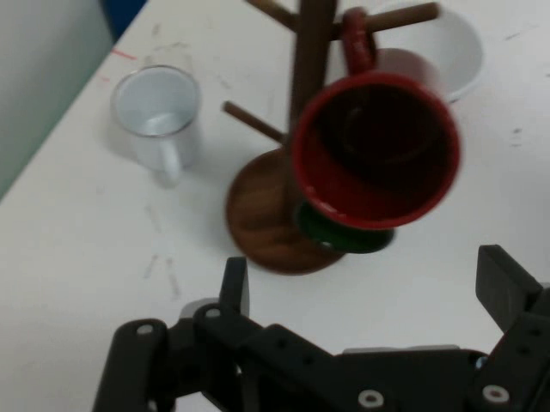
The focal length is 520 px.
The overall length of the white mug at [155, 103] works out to 10.7 cm.
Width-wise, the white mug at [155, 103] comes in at 7.3 cm.
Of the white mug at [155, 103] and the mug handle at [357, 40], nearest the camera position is the mug handle.
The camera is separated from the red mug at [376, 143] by 39.9 cm.
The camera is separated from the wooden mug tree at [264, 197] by 54.7 cm.
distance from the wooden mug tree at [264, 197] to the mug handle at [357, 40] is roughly 27.2 cm
